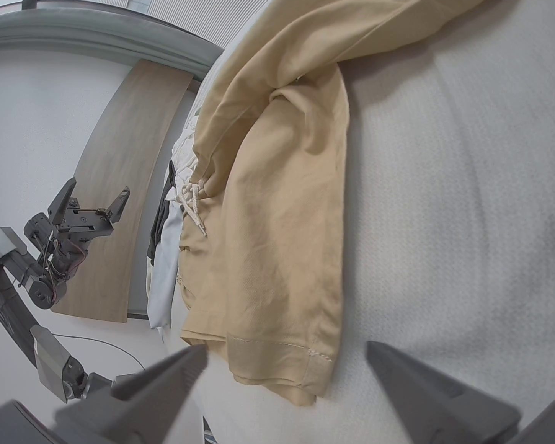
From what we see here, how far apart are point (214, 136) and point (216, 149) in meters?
0.014

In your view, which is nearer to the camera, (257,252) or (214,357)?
(257,252)

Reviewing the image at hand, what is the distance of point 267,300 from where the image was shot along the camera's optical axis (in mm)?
99

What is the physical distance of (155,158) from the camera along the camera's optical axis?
92.3cm

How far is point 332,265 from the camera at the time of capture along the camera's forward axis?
82mm

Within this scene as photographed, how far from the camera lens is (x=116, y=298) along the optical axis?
0.700 meters

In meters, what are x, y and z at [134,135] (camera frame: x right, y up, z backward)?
(-0.743, 0.470, -0.876)

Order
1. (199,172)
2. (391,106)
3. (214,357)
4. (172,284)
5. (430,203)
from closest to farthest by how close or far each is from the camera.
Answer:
(430,203)
(391,106)
(214,357)
(199,172)
(172,284)

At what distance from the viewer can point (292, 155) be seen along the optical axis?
125mm

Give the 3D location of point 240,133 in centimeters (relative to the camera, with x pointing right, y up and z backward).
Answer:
(-3.3, 7.9, -17.0)

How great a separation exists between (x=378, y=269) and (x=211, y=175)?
20.6 centimetres

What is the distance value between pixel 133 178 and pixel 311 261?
1.069 meters

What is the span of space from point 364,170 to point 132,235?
39.74 inches

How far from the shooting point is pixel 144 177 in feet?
2.874

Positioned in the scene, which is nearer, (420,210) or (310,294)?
(420,210)

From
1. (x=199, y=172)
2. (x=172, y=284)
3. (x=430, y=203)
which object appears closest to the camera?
(x=430, y=203)

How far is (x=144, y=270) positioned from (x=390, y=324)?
102.9cm

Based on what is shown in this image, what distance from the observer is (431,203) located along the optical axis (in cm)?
6.3

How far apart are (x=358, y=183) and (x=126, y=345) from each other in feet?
3.950

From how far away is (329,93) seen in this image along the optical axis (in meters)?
0.106

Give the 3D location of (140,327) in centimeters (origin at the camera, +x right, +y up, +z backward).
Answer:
(-70.9, -51.3, -80.1)

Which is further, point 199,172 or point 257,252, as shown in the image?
point 199,172

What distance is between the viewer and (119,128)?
2.734 ft
